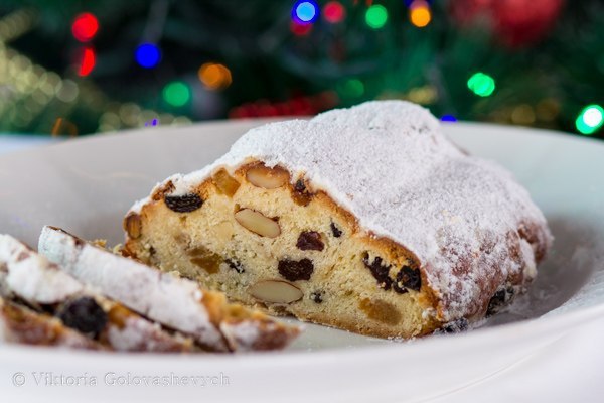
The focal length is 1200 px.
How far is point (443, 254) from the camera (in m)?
0.346
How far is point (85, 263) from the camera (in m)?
0.317
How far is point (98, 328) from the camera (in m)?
0.297
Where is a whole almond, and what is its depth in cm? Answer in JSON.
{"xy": [276, 291], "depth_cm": 37.1}
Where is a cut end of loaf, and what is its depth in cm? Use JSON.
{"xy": [284, 251], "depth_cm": 36.5}
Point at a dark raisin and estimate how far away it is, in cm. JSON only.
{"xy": [84, 315], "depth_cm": 29.5}
